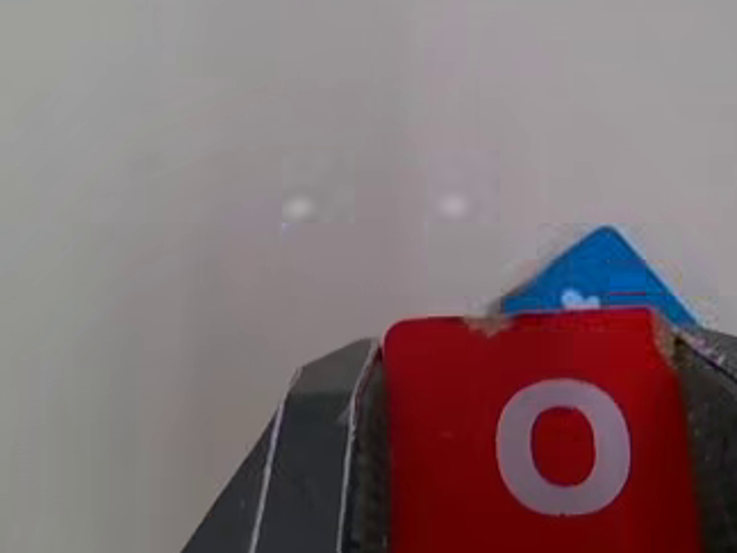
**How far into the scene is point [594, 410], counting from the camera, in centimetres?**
9

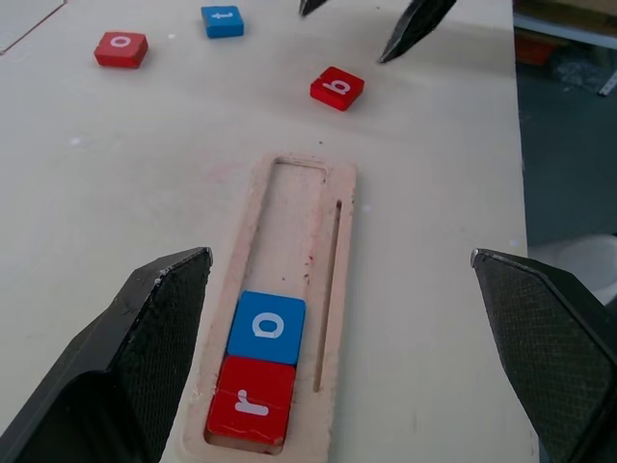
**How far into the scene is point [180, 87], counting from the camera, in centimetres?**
27

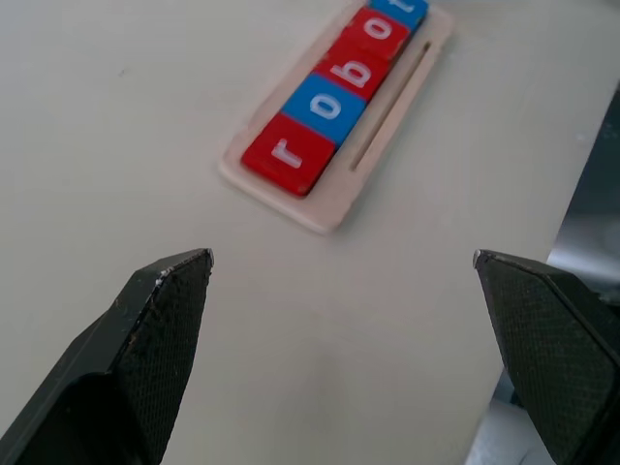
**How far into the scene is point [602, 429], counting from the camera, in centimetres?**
6

